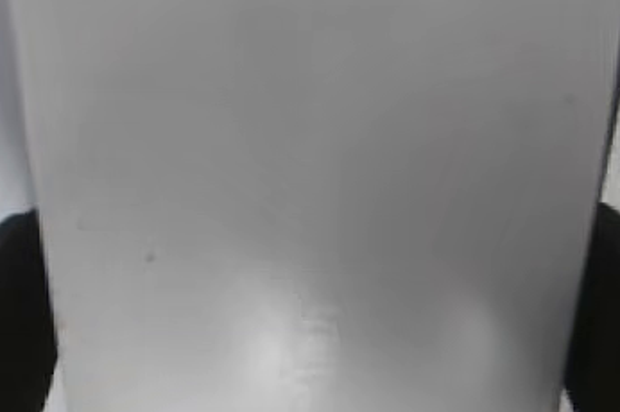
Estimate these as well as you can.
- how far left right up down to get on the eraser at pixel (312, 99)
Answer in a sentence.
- Move the gripper 0.000 m right and 0.032 m up.
